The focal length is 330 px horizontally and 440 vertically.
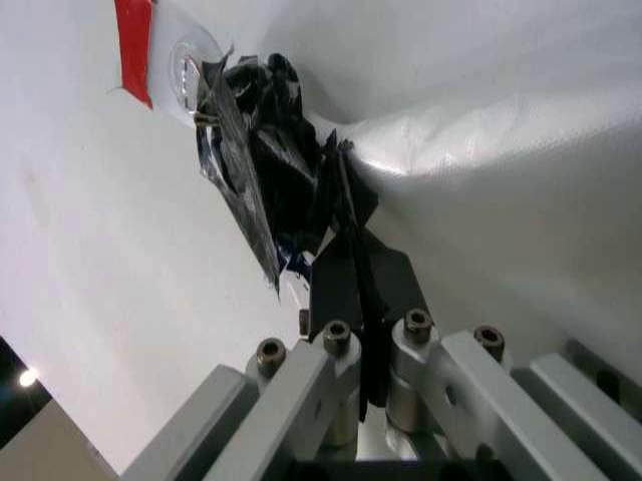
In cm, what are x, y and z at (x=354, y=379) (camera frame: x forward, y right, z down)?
(8.9, 1.0, 2.8)

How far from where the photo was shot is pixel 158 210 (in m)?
0.249

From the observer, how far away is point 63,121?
27.3 centimetres

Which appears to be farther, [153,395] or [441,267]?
[153,395]

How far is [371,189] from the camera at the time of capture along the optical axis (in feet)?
0.433

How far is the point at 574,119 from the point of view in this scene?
10.0 centimetres

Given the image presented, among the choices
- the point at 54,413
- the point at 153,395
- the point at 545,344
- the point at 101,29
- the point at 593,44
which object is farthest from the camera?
the point at 54,413

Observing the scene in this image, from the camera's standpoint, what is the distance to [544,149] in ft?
0.332

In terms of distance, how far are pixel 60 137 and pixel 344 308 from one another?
1.012ft

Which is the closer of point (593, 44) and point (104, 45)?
point (593, 44)

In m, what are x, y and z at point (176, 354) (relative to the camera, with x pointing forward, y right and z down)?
(0.329, -0.143, 0.084)

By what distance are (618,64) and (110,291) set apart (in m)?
0.417

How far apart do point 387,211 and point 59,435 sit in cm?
257.2

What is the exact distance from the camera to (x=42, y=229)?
0.391 metres

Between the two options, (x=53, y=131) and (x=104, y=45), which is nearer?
(x=104, y=45)

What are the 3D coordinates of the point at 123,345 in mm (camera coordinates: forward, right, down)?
(398, -237, 93)

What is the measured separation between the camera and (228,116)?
0.415 feet

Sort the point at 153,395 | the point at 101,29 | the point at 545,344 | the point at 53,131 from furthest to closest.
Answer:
the point at 153,395, the point at 53,131, the point at 101,29, the point at 545,344

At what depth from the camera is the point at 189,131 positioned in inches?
7.83

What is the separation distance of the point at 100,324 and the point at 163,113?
30.5 centimetres

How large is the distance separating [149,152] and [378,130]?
0.171 metres

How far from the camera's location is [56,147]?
0.296m
